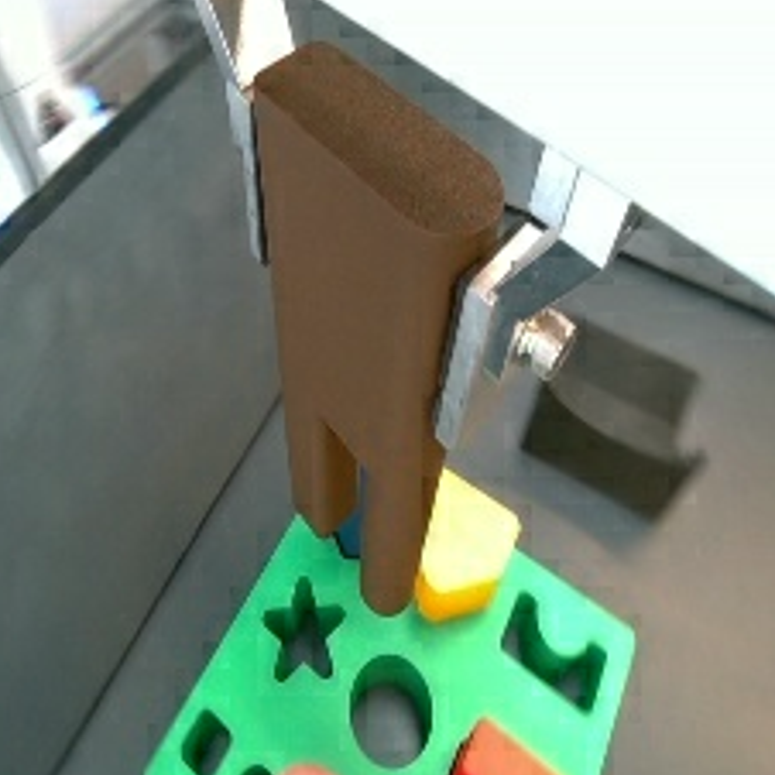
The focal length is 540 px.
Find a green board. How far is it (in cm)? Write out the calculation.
Location: (546, 660)
Edge pixels: (200, 680), (607, 743)
Span in the image = √((607 - 200)² + (743 - 680)²) = 412 px
Real span ≈ 25.6 cm
Depth = focal length · real span / span in the image = 540 · 25.6 / 412 = 33.6 cm
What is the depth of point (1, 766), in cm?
35.2
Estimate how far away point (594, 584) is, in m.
0.419
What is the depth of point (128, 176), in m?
0.425
